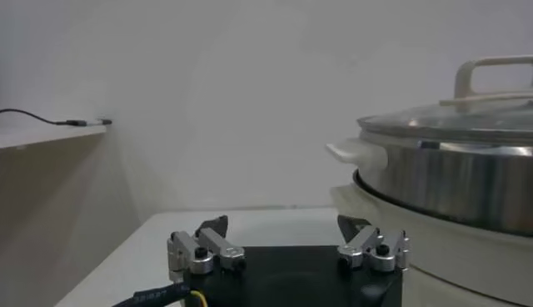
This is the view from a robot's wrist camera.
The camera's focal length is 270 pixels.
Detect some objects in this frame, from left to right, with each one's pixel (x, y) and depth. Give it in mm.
1. white shelf: [9, 138]; 403 mm
2. black cable: [75, 123]; 555 mm
3. white electric cooking pot: [455, 174]; 207 mm

